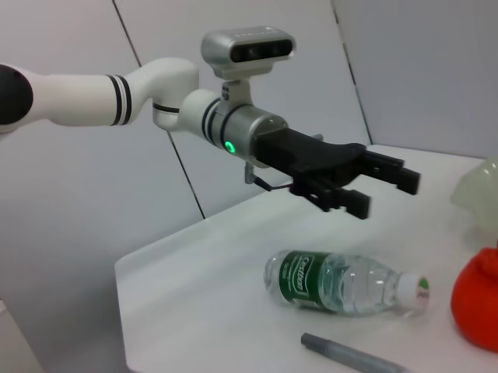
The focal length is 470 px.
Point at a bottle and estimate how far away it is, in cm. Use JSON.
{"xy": [345, 284], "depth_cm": 46.6}
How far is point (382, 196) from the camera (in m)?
0.752
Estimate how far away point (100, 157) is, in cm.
88.6
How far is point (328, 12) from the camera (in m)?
0.961
